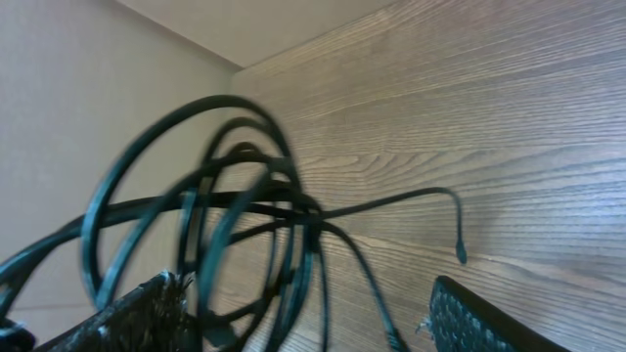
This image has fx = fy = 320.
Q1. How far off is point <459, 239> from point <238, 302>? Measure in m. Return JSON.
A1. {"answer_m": 0.472}

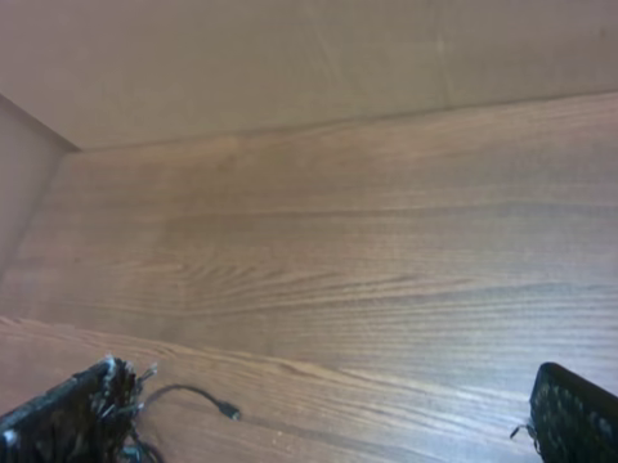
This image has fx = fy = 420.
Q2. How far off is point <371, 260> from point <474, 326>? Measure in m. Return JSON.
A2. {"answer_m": 0.153}

